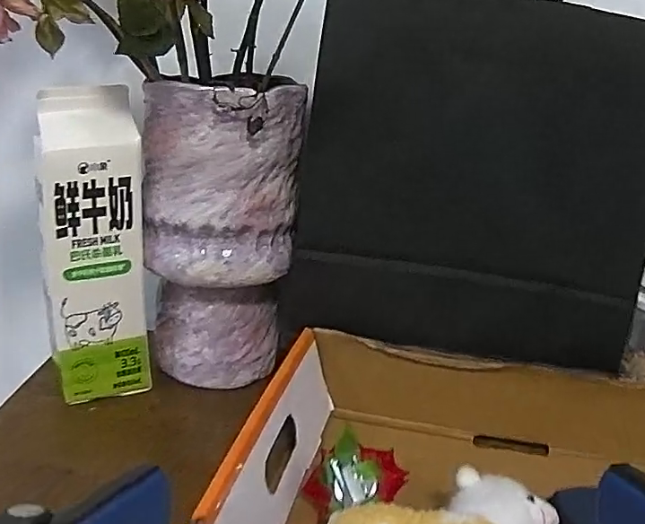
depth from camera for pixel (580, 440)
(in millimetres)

464 millimetres

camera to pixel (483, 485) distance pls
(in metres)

0.354 metres

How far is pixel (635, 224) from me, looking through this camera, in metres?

0.431 metres

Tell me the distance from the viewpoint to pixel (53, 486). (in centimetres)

39.3 centimetres

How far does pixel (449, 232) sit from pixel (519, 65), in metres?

0.127 metres

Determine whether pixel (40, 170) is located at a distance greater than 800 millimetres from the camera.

nope

